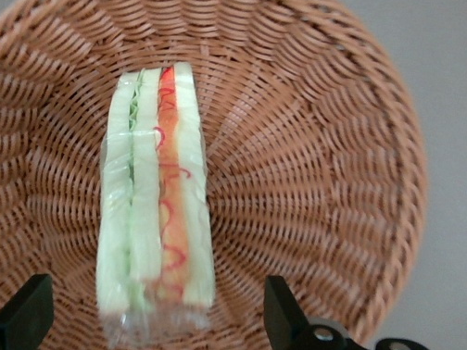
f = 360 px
Input: Give a pixel on the basket, and its distance along the optical axis in centimeters.
Output: <334, 124>, 23.2 cm
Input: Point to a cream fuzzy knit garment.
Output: Can't see any cream fuzzy knit garment
